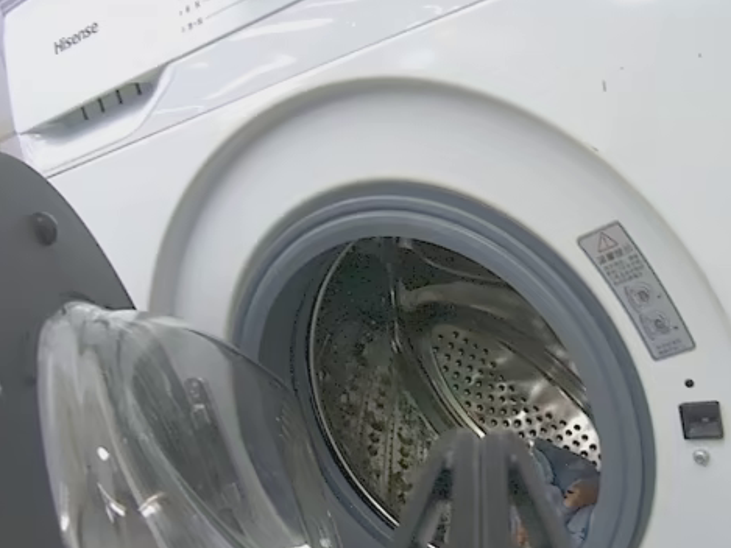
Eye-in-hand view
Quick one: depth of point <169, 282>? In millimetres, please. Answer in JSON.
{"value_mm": 582}

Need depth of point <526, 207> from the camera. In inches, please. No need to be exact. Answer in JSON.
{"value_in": 17}

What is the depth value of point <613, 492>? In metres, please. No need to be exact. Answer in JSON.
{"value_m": 0.43}

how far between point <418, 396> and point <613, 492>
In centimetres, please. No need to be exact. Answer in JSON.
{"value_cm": 42}

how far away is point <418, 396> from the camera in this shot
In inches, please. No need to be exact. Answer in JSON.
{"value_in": 33}

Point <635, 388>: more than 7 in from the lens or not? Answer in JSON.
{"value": true}

